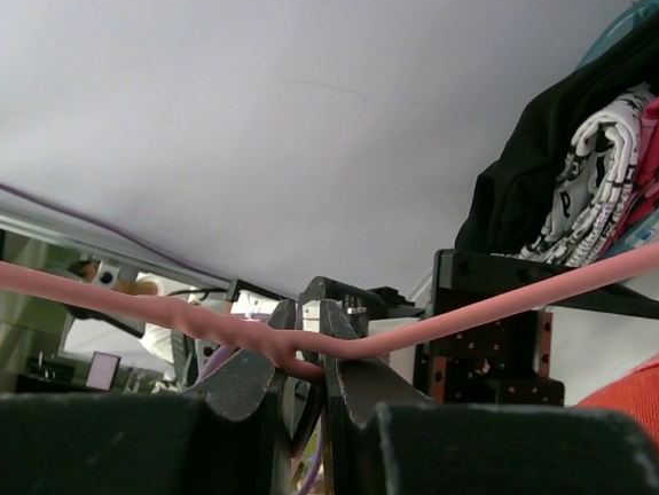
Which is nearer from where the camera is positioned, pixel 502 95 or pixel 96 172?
pixel 502 95

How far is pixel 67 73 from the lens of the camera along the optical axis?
62.5 cm

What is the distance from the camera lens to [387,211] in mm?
794

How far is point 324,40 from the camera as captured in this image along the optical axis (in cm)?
61.3

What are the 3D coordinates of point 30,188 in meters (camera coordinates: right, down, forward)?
(-0.509, -0.100, 0.746)

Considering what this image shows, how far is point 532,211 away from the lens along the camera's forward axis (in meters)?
0.48

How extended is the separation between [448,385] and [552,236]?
30.5 centimetres

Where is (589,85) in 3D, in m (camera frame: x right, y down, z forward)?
(0.249, -0.155, 0.428)

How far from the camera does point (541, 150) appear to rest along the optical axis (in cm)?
45.2

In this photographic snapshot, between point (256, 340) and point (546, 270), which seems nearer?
point (256, 340)

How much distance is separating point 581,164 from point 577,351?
25.0 cm

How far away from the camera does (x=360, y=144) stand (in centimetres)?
71.0

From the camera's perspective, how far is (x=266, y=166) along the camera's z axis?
2.401 feet

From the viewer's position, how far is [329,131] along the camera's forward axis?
696 millimetres

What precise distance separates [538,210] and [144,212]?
0.62m

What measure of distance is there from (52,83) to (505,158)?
2.052ft

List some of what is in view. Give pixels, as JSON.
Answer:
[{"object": "pink hanger", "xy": [504, 301]}]

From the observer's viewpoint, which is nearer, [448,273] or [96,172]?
[448,273]
